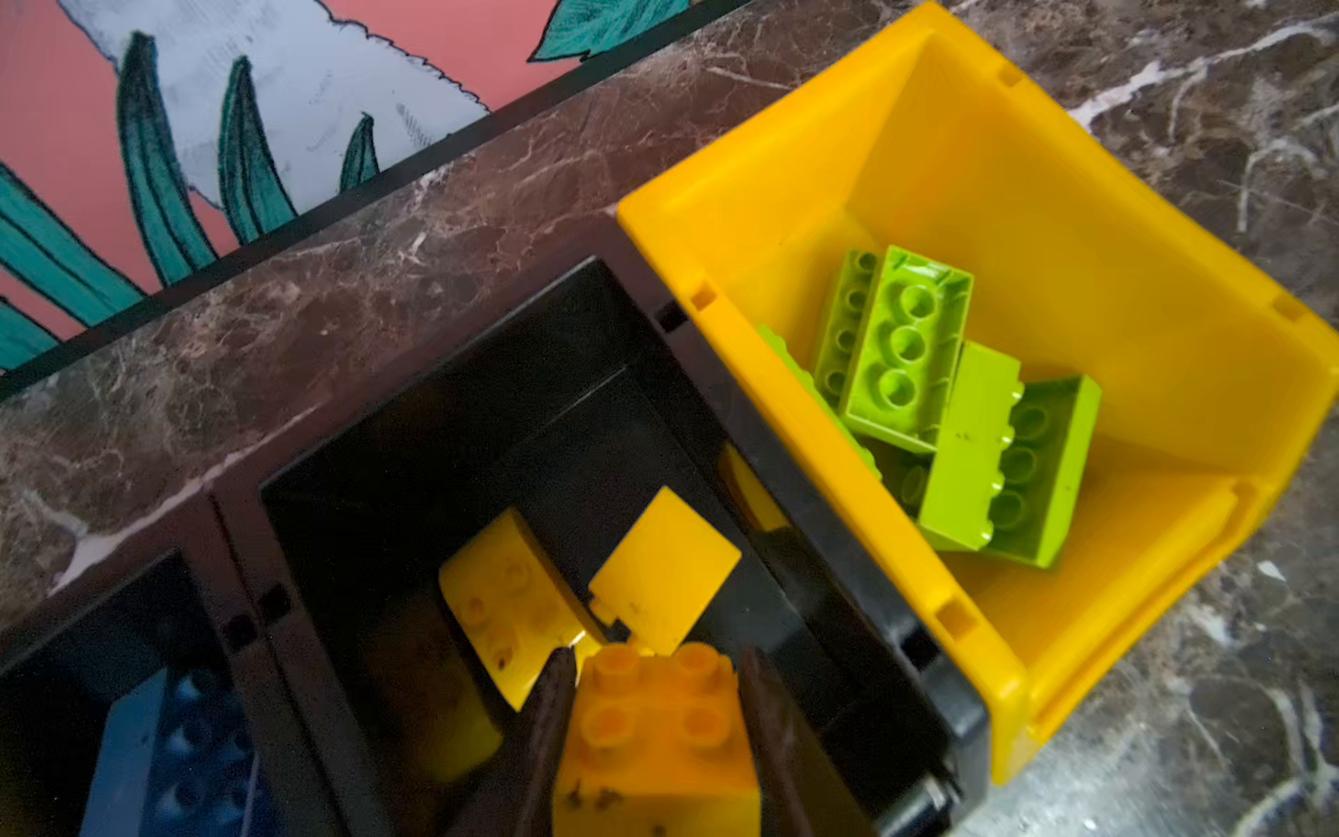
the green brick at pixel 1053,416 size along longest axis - 62 millimeters
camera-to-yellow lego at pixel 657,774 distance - 65 millimeters
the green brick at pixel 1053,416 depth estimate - 158 millimeters
